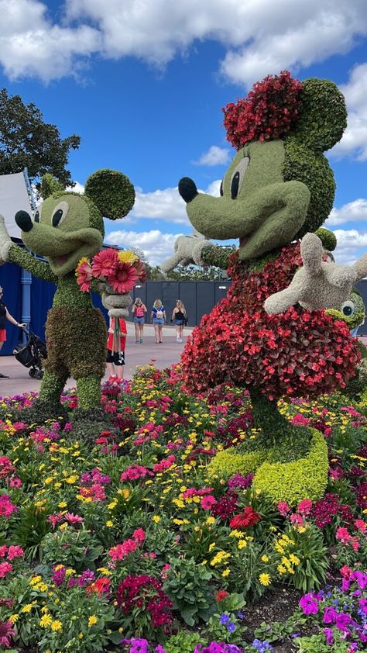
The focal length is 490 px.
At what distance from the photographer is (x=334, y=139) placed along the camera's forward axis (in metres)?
3.04

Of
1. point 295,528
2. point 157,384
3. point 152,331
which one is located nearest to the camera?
point 295,528

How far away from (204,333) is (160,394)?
86.9 inches

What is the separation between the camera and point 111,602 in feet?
7.23

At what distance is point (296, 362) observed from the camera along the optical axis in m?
2.76

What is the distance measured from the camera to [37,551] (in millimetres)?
2600

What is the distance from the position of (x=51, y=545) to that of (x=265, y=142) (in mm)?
2621

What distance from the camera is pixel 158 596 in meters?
2.07

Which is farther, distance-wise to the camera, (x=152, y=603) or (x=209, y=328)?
(x=209, y=328)

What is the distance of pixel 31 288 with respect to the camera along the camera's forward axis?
12336mm

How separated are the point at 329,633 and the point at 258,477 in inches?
42.6

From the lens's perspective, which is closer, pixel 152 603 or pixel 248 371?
pixel 152 603

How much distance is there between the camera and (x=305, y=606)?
2156 millimetres

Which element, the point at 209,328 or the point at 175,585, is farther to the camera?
the point at 209,328

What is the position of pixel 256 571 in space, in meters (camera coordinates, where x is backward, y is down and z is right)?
(-2.34, 1.16, 0.35)

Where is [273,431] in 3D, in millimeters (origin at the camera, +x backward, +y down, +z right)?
(-3232, 689, 593)

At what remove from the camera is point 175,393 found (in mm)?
5176

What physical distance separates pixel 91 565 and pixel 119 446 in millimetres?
1460

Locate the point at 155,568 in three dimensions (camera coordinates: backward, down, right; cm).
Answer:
(-235, 115, -13)

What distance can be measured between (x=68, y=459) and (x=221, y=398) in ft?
7.00

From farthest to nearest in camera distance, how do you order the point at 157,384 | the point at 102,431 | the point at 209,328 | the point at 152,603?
1. the point at 157,384
2. the point at 102,431
3. the point at 209,328
4. the point at 152,603

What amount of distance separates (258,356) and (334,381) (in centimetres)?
48

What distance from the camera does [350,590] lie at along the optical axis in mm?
2326
